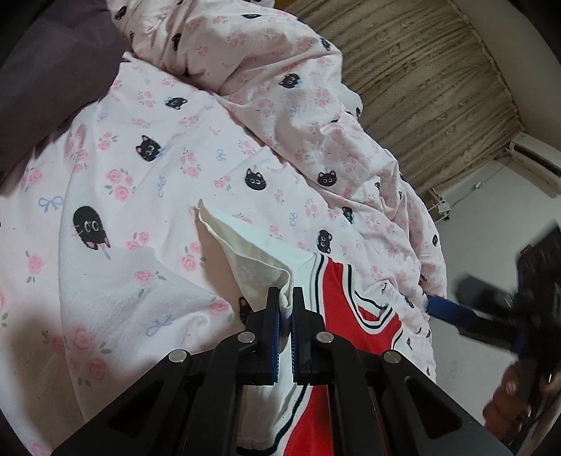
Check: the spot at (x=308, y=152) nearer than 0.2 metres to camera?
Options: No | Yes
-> No
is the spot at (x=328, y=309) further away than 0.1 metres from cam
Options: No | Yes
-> Yes
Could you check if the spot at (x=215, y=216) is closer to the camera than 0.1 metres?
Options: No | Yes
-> No
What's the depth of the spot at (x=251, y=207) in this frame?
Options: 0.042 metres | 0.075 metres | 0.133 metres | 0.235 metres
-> 0.235 metres
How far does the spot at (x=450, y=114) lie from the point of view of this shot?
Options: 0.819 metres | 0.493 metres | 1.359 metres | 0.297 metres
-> 1.359 metres
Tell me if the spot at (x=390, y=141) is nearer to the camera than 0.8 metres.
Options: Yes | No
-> No
